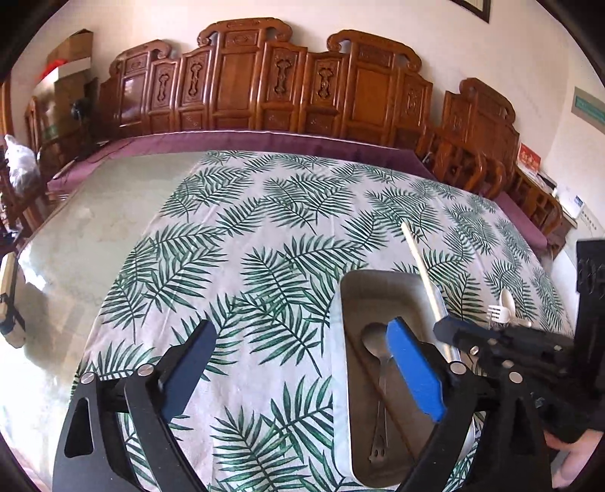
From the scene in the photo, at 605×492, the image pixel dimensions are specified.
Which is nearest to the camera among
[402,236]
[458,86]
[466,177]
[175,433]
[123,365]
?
[175,433]

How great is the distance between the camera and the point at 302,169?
50.7cm

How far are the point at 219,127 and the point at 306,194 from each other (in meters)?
0.965

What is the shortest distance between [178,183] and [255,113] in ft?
2.750

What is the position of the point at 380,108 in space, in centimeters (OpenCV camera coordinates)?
(41.0, -78.2, 98.4)

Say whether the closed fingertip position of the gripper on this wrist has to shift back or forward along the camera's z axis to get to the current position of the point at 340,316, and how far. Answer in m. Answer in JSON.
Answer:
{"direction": "forward", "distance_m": 0.066}

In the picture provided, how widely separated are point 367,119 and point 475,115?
2.421ft

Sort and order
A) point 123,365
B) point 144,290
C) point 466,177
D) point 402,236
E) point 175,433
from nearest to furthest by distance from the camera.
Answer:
point 175,433 → point 123,365 → point 144,290 → point 402,236 → point 466,177

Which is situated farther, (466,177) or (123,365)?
(466,177)

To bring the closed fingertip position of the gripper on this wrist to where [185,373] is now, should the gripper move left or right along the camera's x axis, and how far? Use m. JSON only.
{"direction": "left", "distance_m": 0.047}

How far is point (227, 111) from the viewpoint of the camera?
1008mm

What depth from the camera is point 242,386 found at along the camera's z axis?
191mm

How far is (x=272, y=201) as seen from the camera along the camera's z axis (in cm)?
39.9

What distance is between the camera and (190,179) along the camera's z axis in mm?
436

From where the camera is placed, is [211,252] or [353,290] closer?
[353,290]

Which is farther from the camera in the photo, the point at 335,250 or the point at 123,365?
the point at 335,250

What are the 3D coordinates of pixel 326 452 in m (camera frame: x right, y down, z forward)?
(0.022, 0.174, 0.154)

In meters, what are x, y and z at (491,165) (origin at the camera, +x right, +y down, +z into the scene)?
(0.769, -0.375, 0.654)

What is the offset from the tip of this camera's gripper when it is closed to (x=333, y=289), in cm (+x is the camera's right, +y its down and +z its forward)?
(3.9, 0.4, 15.4)

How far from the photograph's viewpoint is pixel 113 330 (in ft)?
0.650

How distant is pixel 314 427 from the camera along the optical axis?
171 millimetres

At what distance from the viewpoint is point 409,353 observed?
0.294 feet

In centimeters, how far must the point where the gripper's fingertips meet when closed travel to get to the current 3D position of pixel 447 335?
11.0

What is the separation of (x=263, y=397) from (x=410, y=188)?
0.547m

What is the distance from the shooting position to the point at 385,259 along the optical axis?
1.093ft

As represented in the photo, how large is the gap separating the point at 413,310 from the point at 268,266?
0.195 m

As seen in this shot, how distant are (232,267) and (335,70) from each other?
3.814ft
